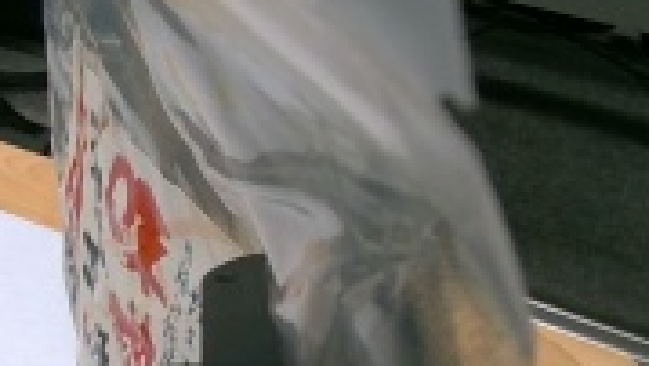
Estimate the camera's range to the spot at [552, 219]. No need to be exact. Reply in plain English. Relative to the camera, the spot at [552, 219] sits at a depth of 5 feet.
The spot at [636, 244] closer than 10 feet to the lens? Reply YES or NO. YES
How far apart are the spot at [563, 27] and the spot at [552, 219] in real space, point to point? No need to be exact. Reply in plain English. The straight-line distance between the spot at [563, 27] and the spot at [552, 219] is 2 feet.
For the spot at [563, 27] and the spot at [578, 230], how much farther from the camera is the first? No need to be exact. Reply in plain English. From the viewpoint, the spot at [563, 27] is farther than the spot at [578, 230] by approximately 2 feet.
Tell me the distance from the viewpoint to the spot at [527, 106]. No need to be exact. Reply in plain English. The spot at [527, 106] appears at a camera distance of 6 feet.
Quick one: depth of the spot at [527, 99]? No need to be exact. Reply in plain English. Judging by eye, the spot at [527, 99] is 6 feet from the camera.
